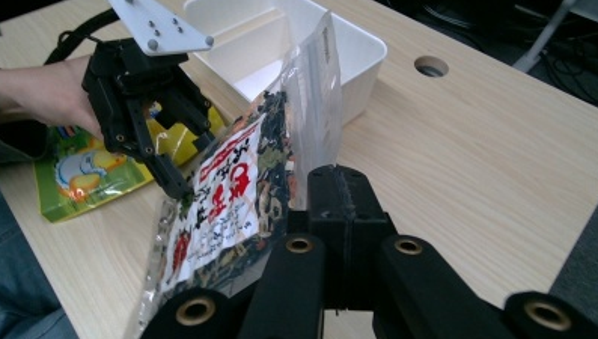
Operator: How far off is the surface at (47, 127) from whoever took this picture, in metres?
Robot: 0.366m.
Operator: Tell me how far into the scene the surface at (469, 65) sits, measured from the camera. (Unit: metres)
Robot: 0.475m.
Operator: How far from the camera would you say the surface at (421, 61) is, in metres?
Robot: 0.492m.
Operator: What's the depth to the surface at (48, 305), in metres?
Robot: 0.390m.
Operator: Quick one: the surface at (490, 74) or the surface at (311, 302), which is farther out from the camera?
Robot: The surface at (490, 74).
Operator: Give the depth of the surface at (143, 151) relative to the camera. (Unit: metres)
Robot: 0.256m.
